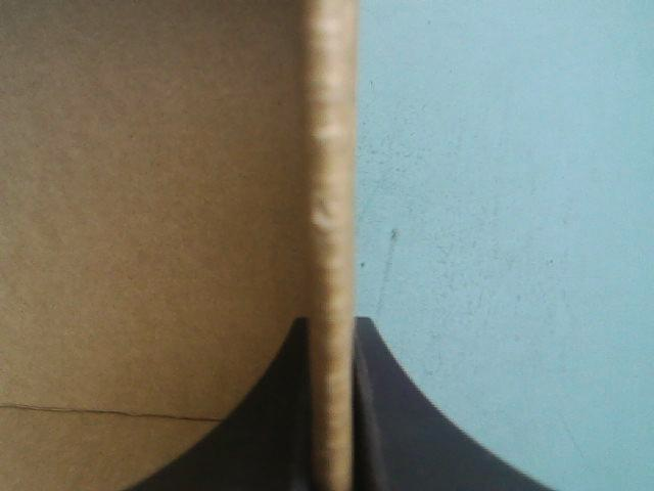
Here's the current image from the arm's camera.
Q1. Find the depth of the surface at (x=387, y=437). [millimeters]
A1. The depth is 73 mm.

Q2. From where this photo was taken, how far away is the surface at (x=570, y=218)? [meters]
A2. Approximately 0.434 m.

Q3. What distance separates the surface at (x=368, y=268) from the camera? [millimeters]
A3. Roughly 412 mm.

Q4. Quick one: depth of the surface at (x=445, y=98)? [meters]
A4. Its depth is about 0.461 m.

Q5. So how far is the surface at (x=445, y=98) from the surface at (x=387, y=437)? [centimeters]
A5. Roughly 42.6 cm in a straight line.

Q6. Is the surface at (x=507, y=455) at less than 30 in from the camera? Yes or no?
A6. yes

